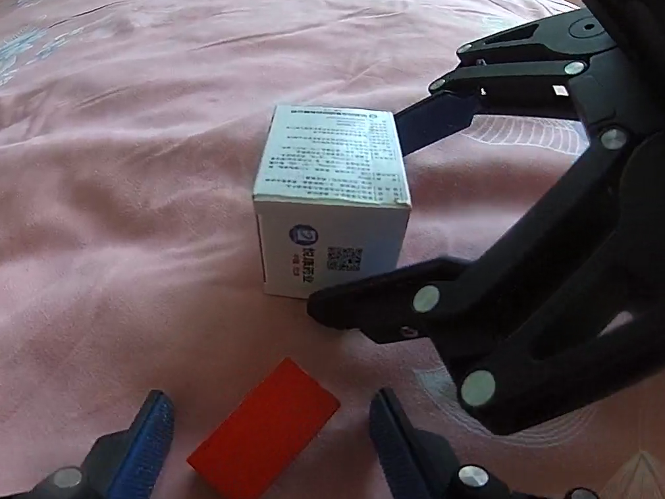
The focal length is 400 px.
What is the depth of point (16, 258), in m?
0.159
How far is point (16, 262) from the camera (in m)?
0.157
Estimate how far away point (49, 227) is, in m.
0.166
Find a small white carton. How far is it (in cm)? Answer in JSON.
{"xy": [330, 195], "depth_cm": 10.3}
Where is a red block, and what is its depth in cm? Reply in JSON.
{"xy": [278, 418], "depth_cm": 9.8}
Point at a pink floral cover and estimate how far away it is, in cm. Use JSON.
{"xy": [19, 243], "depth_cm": 16.4}
